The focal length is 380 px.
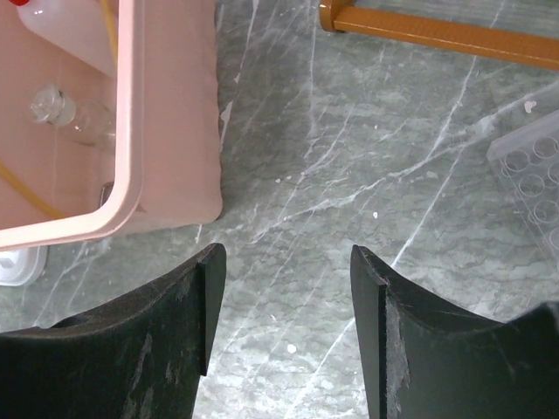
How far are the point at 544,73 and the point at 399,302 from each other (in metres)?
0.283

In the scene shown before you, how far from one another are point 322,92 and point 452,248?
6.89 inches

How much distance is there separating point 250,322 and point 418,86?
0.248 metres

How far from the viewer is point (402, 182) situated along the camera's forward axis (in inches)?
11.88

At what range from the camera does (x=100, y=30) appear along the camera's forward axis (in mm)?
384

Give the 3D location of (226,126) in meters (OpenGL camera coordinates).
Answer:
(-0.051, 0.082, -0.377)

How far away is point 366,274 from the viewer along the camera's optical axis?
0.108 m

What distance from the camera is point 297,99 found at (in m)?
0.351

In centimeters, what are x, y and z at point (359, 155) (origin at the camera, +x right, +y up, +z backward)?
(6.8, 4.6, -31.9)

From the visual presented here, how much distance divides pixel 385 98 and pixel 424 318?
0.910 feet

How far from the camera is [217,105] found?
378 mm

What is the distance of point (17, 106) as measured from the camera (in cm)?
37.1

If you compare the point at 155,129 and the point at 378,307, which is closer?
the point at 378,307

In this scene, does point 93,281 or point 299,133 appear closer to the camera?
point 299,133

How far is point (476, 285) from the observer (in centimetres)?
26.9

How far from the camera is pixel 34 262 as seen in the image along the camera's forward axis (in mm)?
452

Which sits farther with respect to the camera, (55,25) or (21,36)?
(21,36)

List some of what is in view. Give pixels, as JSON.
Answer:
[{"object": "small glass", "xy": [69, 116]}]
